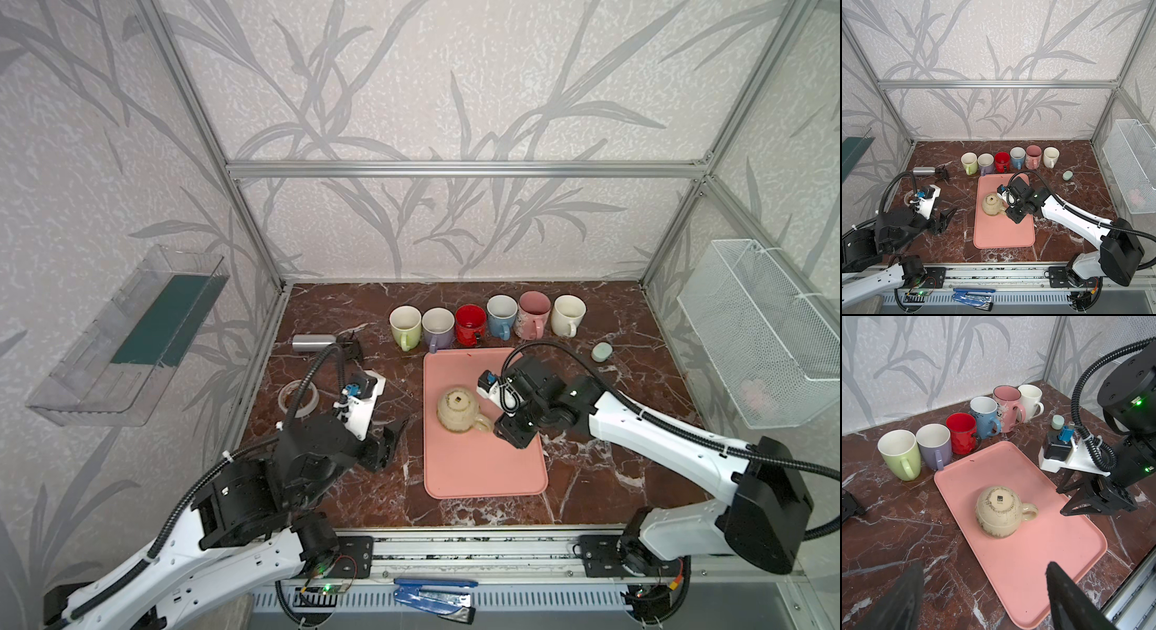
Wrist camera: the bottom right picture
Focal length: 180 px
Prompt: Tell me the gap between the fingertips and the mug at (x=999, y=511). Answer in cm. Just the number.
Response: 23.8

